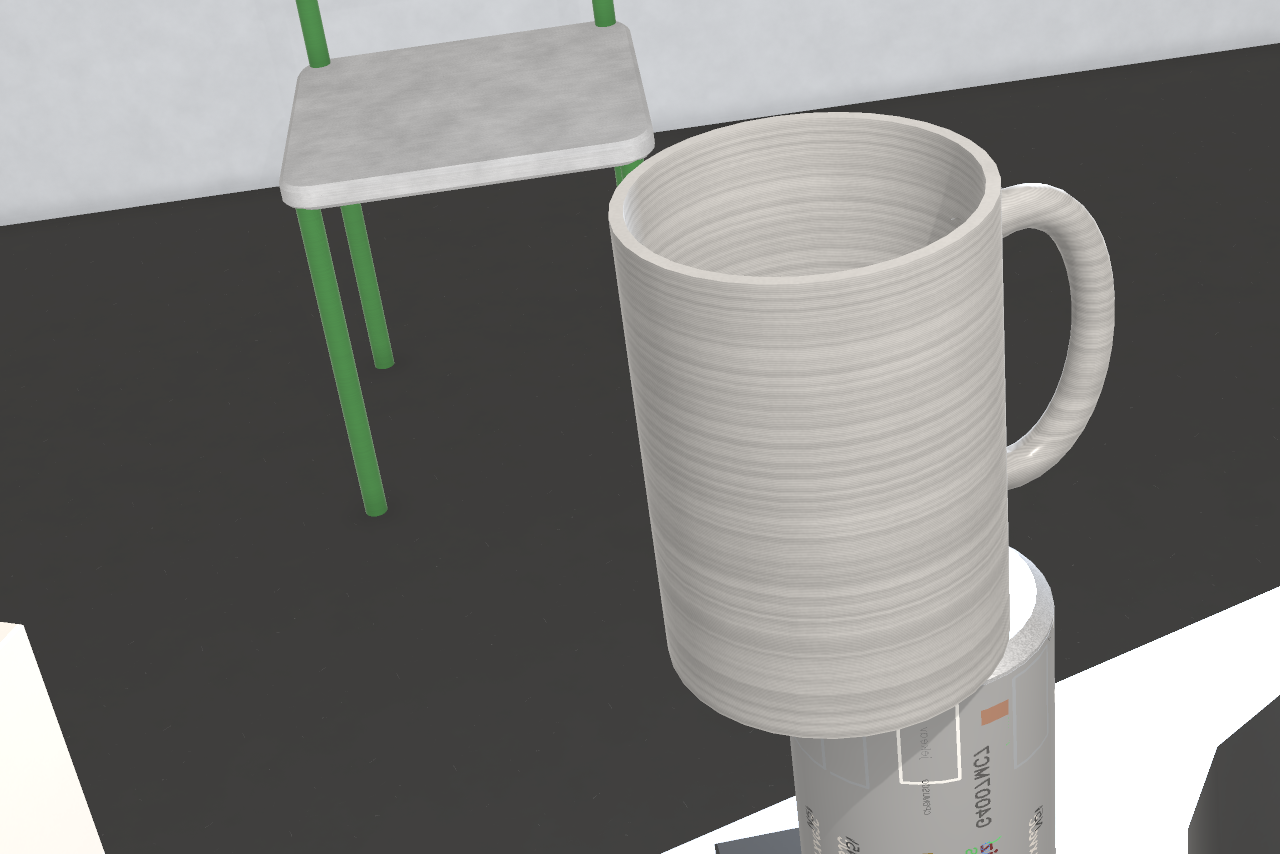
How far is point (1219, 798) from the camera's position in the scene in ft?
0.987

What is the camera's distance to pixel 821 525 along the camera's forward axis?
1.303 ft

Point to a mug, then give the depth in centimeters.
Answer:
(838, 409), 38.2 centimeters

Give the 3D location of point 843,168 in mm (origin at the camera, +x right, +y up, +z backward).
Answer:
(46, 58, -438)

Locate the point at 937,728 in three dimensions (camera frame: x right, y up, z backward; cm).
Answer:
(6.8, -6.9, -44.8)

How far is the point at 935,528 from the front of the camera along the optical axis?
0.404m

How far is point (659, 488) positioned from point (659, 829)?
156.3 centimetres

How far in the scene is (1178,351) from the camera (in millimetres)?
2584

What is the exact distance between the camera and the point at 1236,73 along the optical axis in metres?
3.327

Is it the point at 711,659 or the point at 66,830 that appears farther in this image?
the point at 66,830

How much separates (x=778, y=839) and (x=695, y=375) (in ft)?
0.909

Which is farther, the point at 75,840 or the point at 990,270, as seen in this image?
the point at 75,840

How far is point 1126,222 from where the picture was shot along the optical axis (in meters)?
2.912

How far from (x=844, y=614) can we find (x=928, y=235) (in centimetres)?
8.8

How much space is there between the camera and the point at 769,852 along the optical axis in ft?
2.033

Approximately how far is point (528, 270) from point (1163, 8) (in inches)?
48.50

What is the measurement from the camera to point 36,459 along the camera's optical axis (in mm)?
2694

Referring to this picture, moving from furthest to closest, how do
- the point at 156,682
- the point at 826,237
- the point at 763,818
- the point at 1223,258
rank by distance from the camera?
the point at 1223,258, the point at 156,682, the point at 763,818, the point at 826,237
